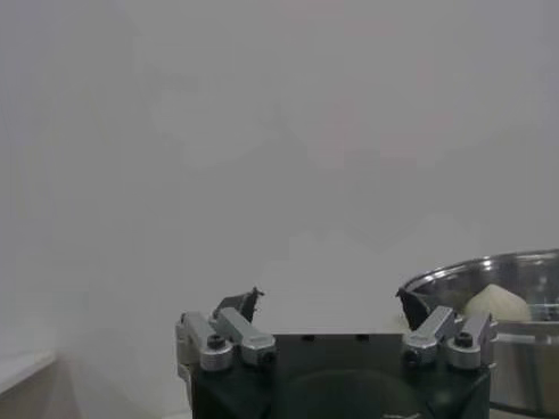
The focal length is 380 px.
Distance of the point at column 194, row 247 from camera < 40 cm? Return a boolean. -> false
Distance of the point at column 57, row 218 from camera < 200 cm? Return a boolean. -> true
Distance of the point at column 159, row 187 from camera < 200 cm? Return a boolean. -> true
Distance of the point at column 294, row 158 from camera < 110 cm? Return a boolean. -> true
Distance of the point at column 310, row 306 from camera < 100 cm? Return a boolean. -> true
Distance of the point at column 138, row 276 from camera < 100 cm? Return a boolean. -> true
